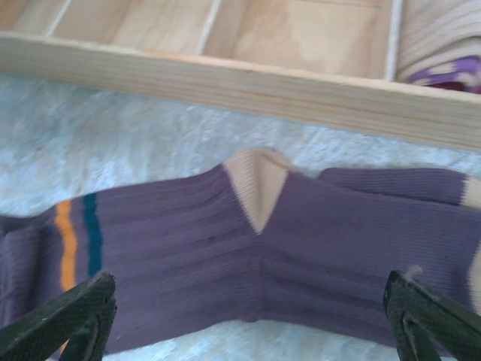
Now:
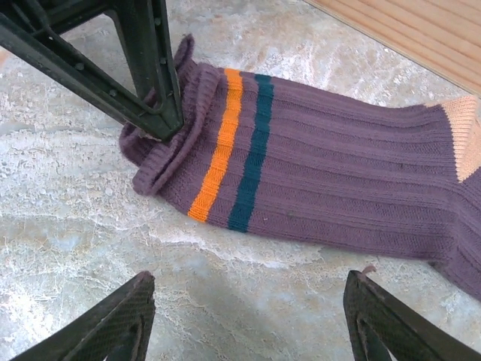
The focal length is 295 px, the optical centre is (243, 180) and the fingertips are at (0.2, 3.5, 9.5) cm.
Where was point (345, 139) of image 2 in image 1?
[162, 234]
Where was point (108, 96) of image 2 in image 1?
out of view
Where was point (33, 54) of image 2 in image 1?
out of view
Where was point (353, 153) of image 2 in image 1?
[171, 245]
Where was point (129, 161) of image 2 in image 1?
out of view
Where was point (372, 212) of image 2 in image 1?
[196, 294]
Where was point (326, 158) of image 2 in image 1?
[151, 259]
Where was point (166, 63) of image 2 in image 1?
out of view
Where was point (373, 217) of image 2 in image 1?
[198, 298]
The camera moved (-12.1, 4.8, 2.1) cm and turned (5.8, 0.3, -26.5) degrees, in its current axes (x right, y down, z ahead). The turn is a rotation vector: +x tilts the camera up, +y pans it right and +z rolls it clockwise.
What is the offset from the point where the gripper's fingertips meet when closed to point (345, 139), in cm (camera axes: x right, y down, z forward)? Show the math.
Same point in image 1: (162, 234)
Lens distortion: small
With the camera's turn undone = (162, 234) rotated by (-5.8, -0.3, 26.5) degrees = (136, 221)
Parallax in x = 136 - 345 = -209 px
Pixels from centre = 136 - 243 = -107 px
Depth = (focal length × move right - pixels from centre × move ahead) / parallax = (295 × (-12.1) - (-107) × 2.1) / (-209) = (-3569.5 - (-224.7)) / (-209) = -3344.8 / (-209) = 16.0 cm
Right of the camera = (x - centre x) × depth / focal length = (345 - 243) × 16.0 / 295 = 5.5 cm
Down from the camera = (y - centre y) × depth / focal length = (139 - 180) × 16.0 / 295 = -2.2 cm
From the fingertips = (right, down, depth) - fingertips = (5.5, -2.2, 16.0) - (0.2, 3.5, 9.5) = (5.3, -5.7, 6.5) cm
Between the fingers? no
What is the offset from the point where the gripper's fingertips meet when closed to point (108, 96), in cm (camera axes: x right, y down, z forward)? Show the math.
Same point in image 1: out of view, so can't triangulate
Depth by eye ≈ 11.5 cm
Right of the camera = (x - centre x) × depth / focal length = (108 - 243) × 11.5 / 295 = -5.3 cm
Down from the camera = (y - centre y) × depth / focal length = (96 - 180) × 11.5 / 295 = -3.3 cm
From the fingertips = (right, down, depth) - fingertips = (-5.3, -3.3, 11.5) - (0.2, 3.5, 9.5) = (-5.5, -6.8, 2.0) cm
Between the fingers? no
